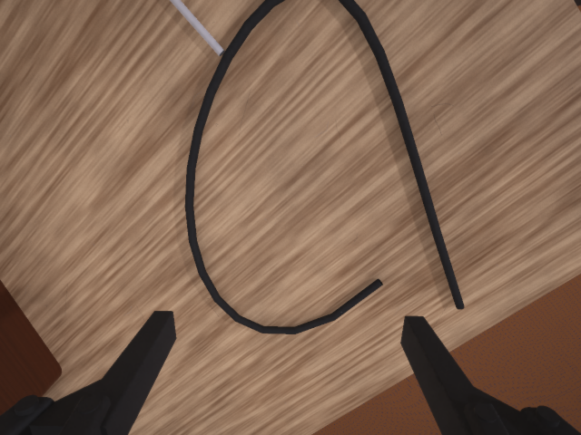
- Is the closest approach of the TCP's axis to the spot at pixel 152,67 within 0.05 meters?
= nope
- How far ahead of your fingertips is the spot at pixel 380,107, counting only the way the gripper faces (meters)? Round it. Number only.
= 0.11
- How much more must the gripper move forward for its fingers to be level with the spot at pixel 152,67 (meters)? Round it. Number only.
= 0.11
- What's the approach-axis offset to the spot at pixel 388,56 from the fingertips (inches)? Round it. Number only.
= 4
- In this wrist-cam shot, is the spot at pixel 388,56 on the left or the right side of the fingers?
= right
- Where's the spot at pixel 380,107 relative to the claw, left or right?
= right
